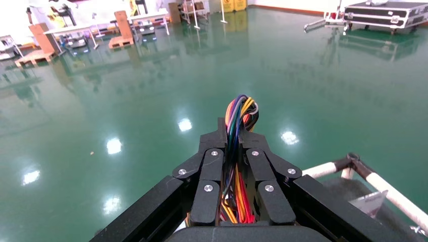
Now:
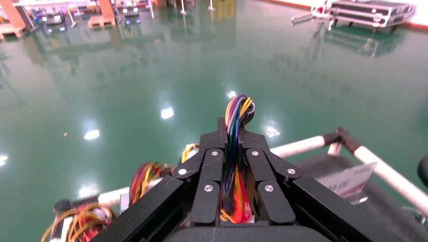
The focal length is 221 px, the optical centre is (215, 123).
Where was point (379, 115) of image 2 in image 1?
[401, 122]
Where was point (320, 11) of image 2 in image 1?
[334, 17]
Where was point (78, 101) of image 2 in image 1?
[101, 119]
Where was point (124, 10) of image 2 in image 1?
[141, 29]
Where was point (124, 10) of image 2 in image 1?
[141, 30]
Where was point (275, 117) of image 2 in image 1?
[292, 127]
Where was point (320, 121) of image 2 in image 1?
[338, 131]
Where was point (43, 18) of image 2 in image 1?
[69, 43]
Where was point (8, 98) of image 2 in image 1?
[40, 118]
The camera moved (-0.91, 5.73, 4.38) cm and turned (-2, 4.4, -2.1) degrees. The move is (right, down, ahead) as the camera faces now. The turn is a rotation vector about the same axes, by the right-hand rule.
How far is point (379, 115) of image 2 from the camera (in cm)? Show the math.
Match in image 1: (401, 122)
Lens distortion: small
With the camera's turn undone = (401, 122) rotated by (2, -4.4, 2.1) degrees = (374, 121)
Disparity in y = 121 - 115 = 6 px, too small to triangulate
Depth ~ 201.2 cm
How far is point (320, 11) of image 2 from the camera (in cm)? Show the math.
Match in image 1: (334, 17)
Lens distortion: small
With the camera's turn undone = (334, 17) rotated by (2, -4.4, 2.1) degrees = (319, 16)
Disparity in y = 16 - 11 = 5 px, too small to triangulate
Depth ~ 503.5 cm
